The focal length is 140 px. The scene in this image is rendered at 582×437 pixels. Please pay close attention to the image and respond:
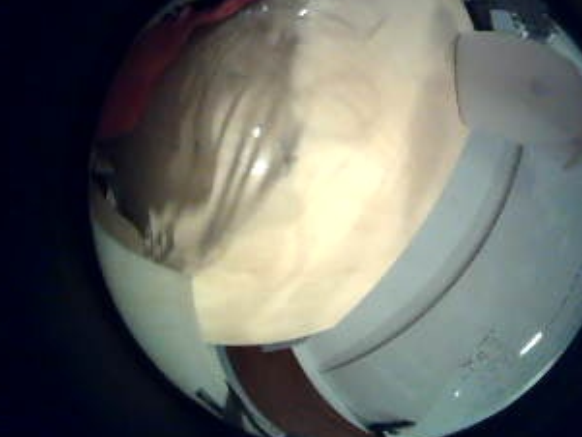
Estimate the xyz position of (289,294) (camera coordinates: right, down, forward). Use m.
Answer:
(-0.007, 0.088, 0.168)

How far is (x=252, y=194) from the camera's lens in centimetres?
8.9

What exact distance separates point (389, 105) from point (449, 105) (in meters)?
0.124

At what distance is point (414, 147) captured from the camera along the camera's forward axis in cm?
9.3

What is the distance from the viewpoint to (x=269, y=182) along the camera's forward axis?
87 mm

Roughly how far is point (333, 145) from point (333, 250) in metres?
0.100

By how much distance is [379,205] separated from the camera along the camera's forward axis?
0.125 meters

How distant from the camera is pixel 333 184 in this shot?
0.098 metres

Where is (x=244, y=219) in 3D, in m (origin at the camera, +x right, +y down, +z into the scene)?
(-0.030, 0.001, 0.098)

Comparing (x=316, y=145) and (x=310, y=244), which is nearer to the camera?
(x=316, y=145)

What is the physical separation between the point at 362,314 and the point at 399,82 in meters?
0.998

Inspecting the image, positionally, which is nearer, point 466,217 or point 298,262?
point 298,262

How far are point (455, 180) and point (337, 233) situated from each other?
68.6 centimetres

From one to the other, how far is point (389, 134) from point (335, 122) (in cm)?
5.1

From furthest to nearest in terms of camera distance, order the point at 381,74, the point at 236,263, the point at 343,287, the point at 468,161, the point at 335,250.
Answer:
1. the point at 468,161
2. the point at 343,287
3. the point at 335,250
4. the point at 236,263
5. the point at 381,74

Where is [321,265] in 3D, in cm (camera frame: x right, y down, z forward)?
(3.0, 5.0, 15.2)

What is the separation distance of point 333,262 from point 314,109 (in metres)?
0.144

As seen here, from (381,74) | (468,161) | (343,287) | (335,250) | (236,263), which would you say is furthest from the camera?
(468,161)

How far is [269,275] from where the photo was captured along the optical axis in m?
0.137

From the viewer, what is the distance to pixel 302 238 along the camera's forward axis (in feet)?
0.396

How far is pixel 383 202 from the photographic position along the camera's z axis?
0.406 feet

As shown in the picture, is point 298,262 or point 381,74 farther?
point 298,262

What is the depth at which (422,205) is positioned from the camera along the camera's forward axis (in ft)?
0.519
